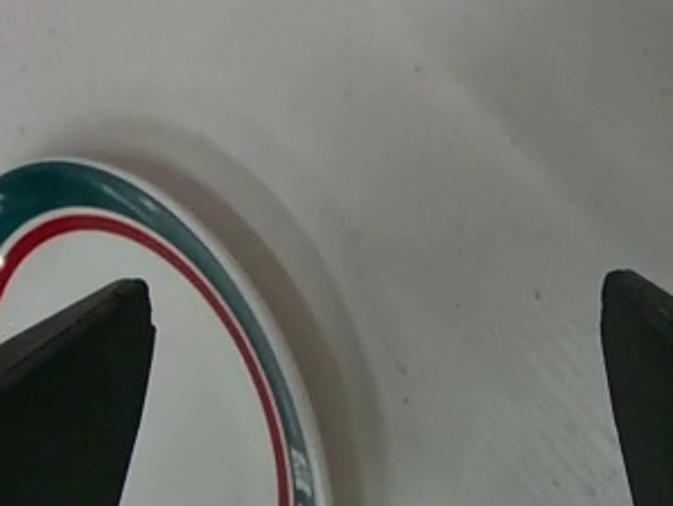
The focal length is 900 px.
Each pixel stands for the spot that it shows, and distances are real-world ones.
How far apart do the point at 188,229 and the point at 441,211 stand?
74mm

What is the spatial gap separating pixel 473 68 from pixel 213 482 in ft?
0.468

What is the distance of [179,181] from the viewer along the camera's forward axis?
25.8 centimetres

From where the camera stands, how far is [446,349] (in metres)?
0.212

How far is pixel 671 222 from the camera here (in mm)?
173

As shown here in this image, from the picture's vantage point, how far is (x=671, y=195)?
17.2 centimetres

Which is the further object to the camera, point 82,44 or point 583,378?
point 82,44

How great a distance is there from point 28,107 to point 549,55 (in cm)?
18.2

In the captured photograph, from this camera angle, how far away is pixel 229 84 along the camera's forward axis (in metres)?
0.241

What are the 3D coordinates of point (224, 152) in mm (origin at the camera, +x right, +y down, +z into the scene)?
(-30, -28, 246)

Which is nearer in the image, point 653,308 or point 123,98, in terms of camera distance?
point 653,308

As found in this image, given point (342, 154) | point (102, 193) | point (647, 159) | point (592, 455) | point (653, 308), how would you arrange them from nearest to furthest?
point (653, 308) → point (647, 159) → point (592, 455) → point (342, 154) → point (102, 193)

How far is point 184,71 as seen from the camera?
0.250 m

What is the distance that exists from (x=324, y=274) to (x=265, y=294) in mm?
20

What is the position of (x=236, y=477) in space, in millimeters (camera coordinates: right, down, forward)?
(-28, 62, 258)

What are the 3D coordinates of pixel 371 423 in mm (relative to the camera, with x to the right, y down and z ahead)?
(9, 43, 230)

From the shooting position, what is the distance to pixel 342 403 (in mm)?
234

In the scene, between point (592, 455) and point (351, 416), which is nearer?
point (592, 455)

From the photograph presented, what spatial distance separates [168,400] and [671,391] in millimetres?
190

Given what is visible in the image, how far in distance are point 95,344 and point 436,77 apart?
4.21 inches

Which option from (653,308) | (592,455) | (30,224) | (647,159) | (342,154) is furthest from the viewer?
(30,224)

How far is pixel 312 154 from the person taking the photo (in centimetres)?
22.7

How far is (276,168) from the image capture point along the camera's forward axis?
0.235m
